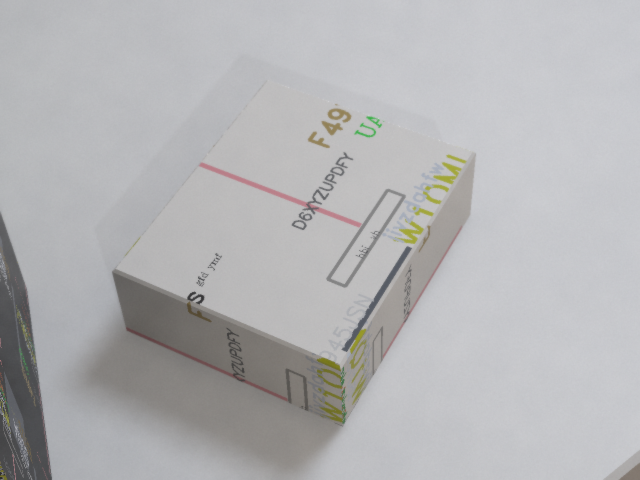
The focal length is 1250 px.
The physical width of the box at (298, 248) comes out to 7 cm.
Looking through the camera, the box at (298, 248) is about 33 cm away.
